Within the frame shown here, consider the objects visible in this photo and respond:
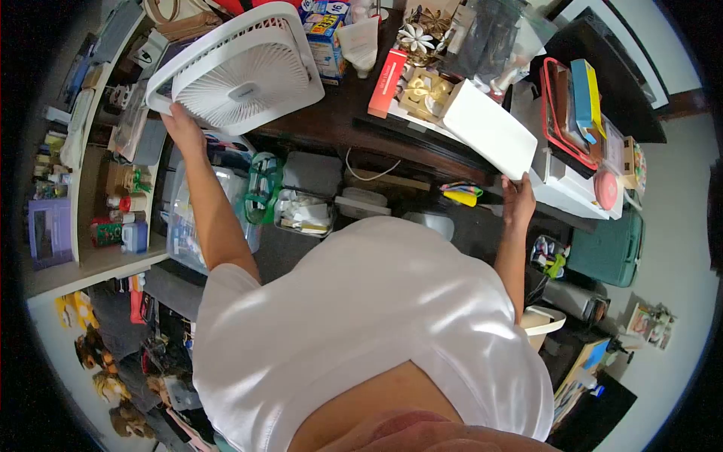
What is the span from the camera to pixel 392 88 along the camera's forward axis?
1.359 ft

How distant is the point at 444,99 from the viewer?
1.401 ft

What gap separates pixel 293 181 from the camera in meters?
1.00

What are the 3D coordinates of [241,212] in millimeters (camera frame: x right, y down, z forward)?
(-597, -22, 929)

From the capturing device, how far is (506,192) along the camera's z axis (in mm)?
434

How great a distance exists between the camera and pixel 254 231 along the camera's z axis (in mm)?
1103

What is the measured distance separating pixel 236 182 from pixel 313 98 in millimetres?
601

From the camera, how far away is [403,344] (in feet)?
0.55

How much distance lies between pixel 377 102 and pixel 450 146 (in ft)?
0.62

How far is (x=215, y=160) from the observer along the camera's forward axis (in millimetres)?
1117

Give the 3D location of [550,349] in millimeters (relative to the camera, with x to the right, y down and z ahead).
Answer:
(1171, 874, 989)

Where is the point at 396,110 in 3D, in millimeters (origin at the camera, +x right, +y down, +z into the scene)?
(51, -228, 460)

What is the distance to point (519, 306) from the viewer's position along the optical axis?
0.35 m

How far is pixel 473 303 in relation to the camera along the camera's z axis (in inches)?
7.76

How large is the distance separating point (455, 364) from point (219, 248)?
359 millimetres
